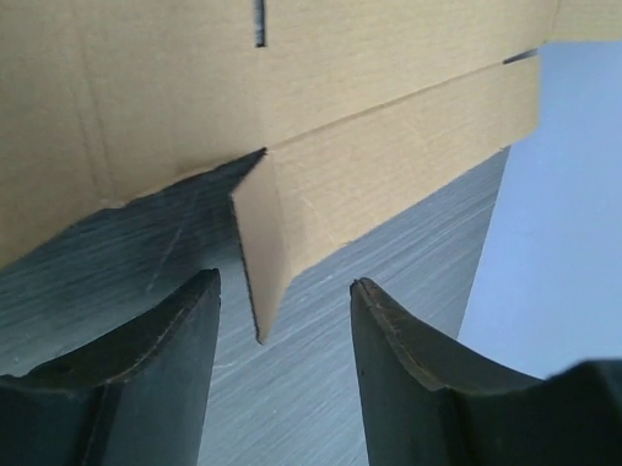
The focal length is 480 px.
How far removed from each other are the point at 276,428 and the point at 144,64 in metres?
0.18

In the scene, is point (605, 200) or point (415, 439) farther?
point (605, 200)

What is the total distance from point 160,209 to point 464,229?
0.755 ft

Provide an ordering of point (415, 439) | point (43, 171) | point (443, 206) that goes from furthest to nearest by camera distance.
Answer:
point (443, 206) > point (43, 171) > point (415, 439)

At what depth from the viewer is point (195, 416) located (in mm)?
116

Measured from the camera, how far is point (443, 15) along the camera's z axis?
201 millimetres

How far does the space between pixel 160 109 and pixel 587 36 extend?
29.6cm

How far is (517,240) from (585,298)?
6.6 centimetres

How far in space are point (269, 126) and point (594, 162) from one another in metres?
0.28

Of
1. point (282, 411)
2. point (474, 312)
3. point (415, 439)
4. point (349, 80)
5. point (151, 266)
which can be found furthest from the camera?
point (474, 312)

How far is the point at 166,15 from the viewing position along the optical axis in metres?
0.11

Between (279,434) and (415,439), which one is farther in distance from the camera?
(279,434)

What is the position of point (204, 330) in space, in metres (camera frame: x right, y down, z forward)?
(-0.028, 0.025, 0.124)

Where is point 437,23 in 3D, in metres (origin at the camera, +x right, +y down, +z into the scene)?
(0.053, -0.087, 0.200)

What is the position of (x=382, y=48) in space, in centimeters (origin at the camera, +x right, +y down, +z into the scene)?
(2.6, -6.9, 17.9)

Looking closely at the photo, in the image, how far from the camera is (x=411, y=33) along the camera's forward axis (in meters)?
0.19

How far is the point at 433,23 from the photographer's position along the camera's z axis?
19.8cm

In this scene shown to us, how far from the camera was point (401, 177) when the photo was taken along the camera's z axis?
8.81 inches

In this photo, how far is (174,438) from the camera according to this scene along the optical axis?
9.5cm

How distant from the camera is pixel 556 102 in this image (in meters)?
0.34

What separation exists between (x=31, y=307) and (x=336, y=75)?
0.385 feet

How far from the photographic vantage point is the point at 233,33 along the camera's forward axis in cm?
12.8

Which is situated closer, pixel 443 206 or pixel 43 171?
pixel 43 171
